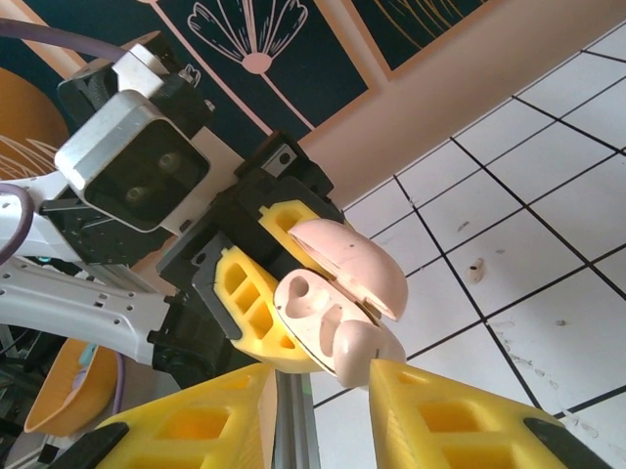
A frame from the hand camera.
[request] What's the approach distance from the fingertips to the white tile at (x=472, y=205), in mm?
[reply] approx. 365 millimeters
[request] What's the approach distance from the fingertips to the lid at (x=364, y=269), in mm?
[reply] approx. 36 millimeters
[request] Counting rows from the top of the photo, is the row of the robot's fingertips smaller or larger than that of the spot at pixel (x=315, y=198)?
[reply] larger
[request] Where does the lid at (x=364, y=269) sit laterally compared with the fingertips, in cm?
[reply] right: 1.4 centimeters
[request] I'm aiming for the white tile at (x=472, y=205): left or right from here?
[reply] right
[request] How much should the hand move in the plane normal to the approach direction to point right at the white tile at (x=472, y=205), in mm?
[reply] right: 189 millimeters / down: 99 millimeters
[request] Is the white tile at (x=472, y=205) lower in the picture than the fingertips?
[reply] no
